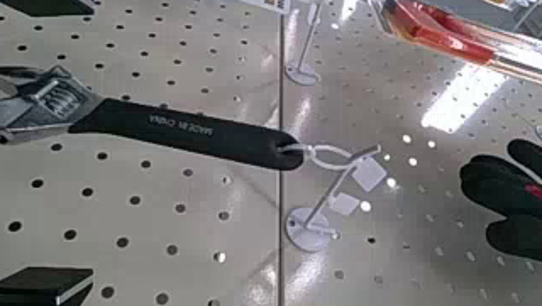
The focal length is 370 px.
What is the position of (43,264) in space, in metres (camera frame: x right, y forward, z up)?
(-0.122, 0.196, -0.060)

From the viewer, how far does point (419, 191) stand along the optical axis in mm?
319

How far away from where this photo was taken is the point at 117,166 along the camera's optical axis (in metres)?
0.245

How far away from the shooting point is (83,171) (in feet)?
0.773

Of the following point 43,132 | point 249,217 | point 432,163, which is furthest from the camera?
point 432,163

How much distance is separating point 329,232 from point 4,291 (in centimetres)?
19.5

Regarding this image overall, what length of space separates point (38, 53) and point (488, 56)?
372mm

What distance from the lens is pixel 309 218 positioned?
24.7 cm

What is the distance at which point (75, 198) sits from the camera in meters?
0.223

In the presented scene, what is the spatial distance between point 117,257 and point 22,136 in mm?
94

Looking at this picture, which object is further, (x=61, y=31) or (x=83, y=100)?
(x=61, y=31)

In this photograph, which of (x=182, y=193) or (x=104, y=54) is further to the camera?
(x=104, y=54)

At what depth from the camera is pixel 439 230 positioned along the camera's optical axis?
29.9 centimetres

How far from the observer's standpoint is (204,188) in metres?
0.255

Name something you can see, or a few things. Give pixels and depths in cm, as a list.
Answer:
- wrench (163, 119): 16.5 cm

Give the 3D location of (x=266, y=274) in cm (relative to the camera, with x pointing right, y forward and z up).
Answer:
(-0.3, 23.2, -7.7)

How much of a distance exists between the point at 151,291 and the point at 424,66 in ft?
1.339

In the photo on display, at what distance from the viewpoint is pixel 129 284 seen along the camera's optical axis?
20.3cm
